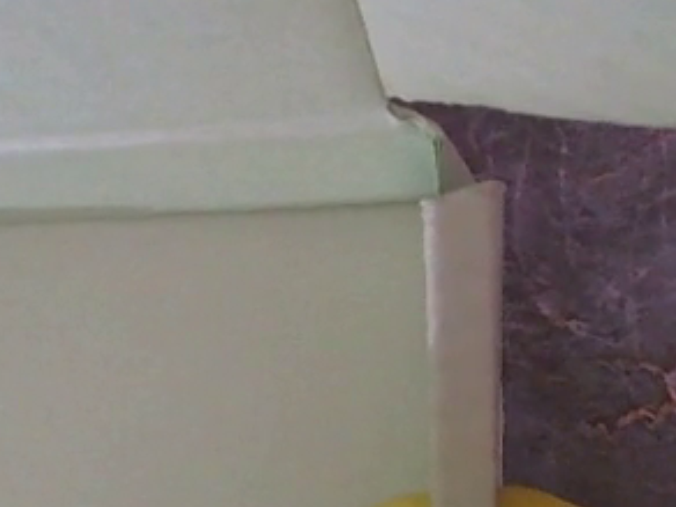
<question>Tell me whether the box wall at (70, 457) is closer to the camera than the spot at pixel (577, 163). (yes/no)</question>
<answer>no</answer>
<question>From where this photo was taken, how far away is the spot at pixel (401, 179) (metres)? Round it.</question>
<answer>0.11m</answer>
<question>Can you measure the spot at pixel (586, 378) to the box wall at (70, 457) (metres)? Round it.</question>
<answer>0.07m</answer>
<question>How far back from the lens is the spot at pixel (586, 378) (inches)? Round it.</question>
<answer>4in</answer>
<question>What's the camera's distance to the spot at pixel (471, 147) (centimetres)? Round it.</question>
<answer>11cm</answer>
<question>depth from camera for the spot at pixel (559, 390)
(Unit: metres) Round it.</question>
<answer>0.11m</answer>
